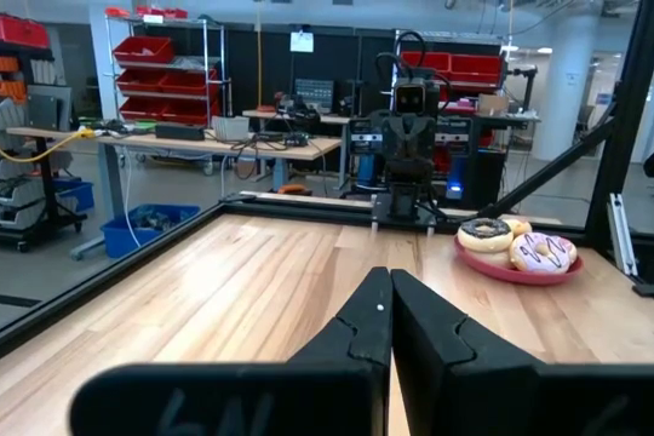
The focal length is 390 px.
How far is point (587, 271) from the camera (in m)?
0.612
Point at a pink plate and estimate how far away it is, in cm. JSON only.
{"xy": [512, 276], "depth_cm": 54.4}
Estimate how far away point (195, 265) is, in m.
0.558
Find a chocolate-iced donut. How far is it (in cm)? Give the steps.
Position in the image: (486, 236)
Opposite edges: (458, 235), (512, 235)
Span in pixels = 512 − 458 = 54 px
Real span ≈ 7.9 cm
Distance from the camera = focal length × real span ÷ span in pixels = 390 × 7.9 ÷ 54 = 57.1 cm
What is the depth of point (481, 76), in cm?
320.3
